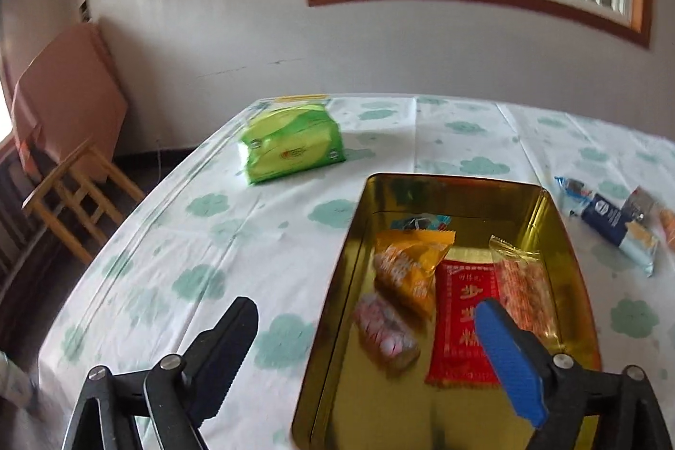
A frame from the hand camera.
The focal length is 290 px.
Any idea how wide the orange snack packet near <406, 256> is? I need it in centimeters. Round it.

5 cm.

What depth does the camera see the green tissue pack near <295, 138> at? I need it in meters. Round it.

0.36 m.

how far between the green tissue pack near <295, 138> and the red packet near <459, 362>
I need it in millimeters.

309 mm.

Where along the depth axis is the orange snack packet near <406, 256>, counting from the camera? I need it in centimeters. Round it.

22 cm.

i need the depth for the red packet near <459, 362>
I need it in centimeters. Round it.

17 cm.

